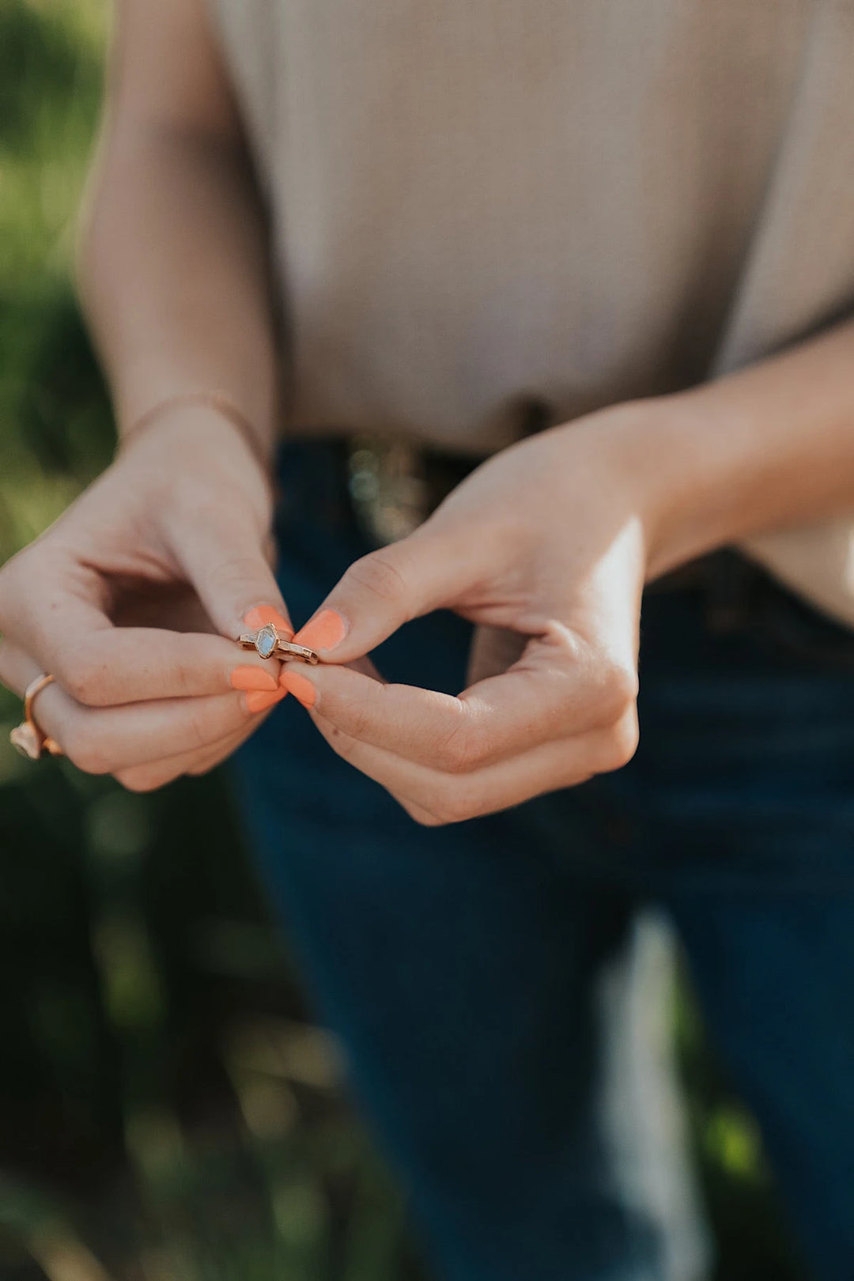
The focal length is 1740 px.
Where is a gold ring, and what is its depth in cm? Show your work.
Location: (275, 646)
Endpoints: (239, 636), (319, 657)
Apparent size = sqrt((319 - 239)^2 + (657 - 636)^2) = 83 px
Physical size ≈ 2.0 cm
Distance = focal length * physical size / apparent size = 1740 * 2.0 / 83 = 41.9 cm
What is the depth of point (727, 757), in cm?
53.0
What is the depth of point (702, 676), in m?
0.527
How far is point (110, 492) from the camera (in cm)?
47.5
